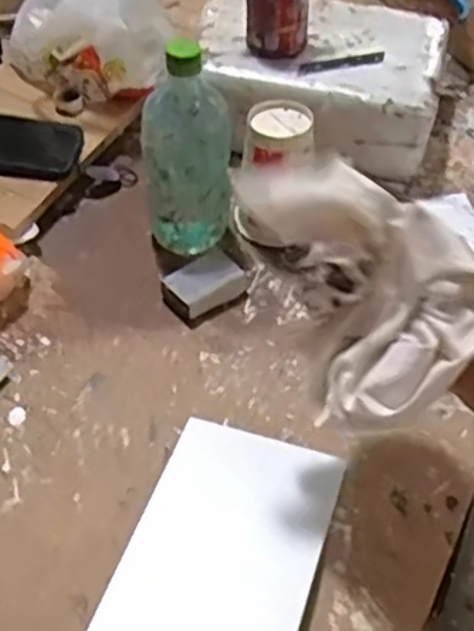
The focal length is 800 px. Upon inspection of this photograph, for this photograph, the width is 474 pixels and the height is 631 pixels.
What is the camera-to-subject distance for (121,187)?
87.8 cm

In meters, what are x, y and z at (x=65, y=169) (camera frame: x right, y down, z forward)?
(-0.174, -0.148, 0.830)

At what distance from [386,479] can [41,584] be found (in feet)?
0.914

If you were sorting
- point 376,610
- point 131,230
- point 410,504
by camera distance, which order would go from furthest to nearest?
1. point 131,230
2. point 410,504
3. point 376,610

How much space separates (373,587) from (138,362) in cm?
28.5

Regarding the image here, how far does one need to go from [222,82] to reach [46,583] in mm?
538

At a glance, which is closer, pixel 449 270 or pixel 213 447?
pixel 449 270

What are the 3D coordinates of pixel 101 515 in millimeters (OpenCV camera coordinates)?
(-106, 156, 617)

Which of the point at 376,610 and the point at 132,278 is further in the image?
the point at 132,278

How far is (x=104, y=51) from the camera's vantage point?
34.37 inches

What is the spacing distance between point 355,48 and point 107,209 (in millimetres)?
319

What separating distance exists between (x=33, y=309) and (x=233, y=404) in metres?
0.218

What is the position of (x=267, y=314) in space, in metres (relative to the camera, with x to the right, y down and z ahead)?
(0.029, -0.001, 0.754)

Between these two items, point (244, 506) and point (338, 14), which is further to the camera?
point (338, 14)

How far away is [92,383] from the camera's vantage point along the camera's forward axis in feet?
2.311

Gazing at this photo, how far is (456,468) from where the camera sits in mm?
647

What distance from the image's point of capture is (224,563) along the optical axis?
575mm

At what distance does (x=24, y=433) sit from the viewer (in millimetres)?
669

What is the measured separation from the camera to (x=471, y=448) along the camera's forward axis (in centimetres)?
65.6

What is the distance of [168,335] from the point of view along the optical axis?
740 mm

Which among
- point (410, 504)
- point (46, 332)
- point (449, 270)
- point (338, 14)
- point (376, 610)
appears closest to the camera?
point (449, 270)

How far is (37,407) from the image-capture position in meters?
0.686

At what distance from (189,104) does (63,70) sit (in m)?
0.263
